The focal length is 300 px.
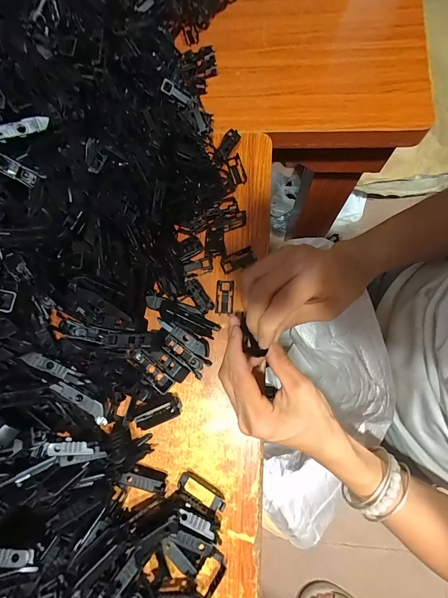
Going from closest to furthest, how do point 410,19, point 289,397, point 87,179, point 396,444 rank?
point 289,397
point 87,179
point 396,444
point 410,19

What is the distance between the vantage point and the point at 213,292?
13.92 inches

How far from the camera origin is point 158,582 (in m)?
0.293

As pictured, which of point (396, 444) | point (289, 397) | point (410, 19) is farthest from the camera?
point (410, 19)

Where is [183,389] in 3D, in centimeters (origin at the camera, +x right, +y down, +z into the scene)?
(-4.4, 9.9, 33.4)

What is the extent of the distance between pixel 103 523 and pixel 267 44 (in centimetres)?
60.3

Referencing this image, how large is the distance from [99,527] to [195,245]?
300 millimetres

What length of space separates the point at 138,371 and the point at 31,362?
0.102 m

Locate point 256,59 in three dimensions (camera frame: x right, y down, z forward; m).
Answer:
(0.045, -0.327, 0.417)

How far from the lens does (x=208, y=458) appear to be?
31.8 centimetres

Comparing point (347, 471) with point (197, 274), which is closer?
point (347, 471)

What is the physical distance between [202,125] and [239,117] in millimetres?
64

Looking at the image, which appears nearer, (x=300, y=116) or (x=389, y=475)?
(x=389, y=475)

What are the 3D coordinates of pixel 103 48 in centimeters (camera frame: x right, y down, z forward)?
(-14.4, -29.8, 36.2)

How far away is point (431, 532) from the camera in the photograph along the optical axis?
0.842ft

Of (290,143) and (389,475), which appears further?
(290,143)

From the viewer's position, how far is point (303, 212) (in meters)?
0.608

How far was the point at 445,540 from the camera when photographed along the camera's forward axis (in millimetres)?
253

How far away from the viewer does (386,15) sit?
0.423 metres

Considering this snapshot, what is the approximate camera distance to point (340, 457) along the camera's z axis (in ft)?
0.824

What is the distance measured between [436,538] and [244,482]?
167 mm

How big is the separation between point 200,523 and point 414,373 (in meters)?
0.256

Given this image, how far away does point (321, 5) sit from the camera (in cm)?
43.8
